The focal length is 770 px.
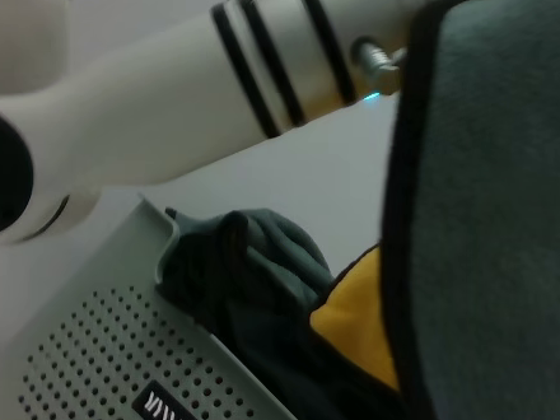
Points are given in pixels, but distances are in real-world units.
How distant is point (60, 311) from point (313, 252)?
20.7cm

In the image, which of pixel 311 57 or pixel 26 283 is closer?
pixel 311 57

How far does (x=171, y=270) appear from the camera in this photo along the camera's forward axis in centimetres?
51.0

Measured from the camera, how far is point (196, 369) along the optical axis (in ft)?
1.559

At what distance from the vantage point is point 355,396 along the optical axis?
20.19 inches

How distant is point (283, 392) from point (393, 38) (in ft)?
0.796

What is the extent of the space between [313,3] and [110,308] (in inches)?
11.42

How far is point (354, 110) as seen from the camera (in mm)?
758

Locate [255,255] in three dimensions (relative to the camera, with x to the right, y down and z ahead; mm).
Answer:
(-17, 32, 543)

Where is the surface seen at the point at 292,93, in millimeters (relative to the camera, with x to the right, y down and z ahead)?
(5, -47, 312)

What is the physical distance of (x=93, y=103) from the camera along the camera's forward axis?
0.319 m

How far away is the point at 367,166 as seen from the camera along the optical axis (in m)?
0.774

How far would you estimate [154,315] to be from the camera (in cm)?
50.5

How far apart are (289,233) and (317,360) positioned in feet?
0.399

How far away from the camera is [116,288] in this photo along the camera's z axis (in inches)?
20.68

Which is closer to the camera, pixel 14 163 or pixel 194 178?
pixel 14 163

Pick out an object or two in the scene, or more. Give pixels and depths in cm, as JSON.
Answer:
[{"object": "storage box", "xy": [113, 418], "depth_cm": 47.9}]

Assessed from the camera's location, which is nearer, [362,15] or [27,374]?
[362,15]
